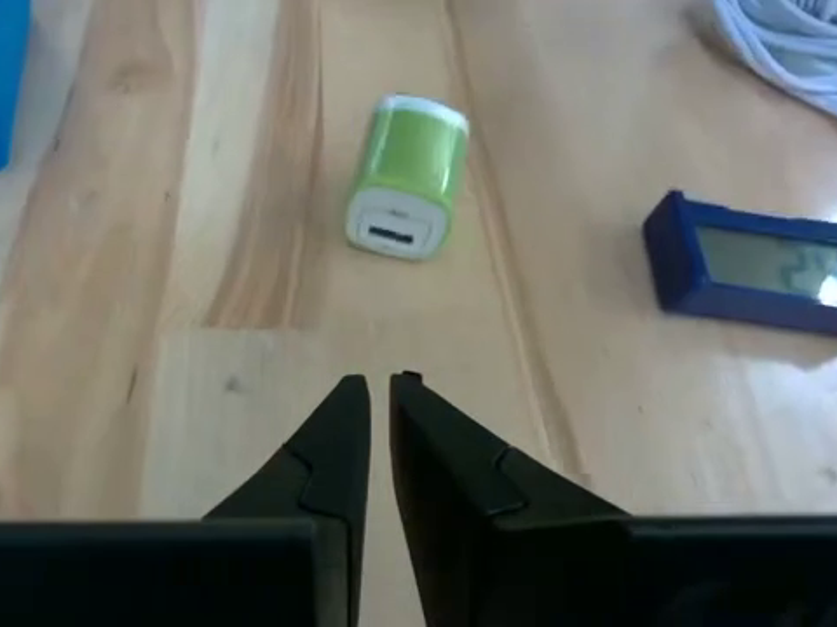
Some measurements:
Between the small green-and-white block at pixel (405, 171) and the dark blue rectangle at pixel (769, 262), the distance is 0.109 metres.
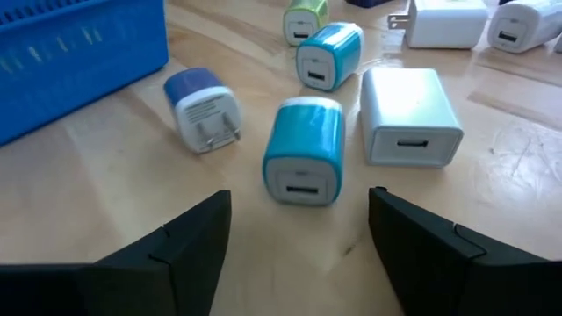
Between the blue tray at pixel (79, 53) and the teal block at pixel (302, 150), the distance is 0.153 metres.
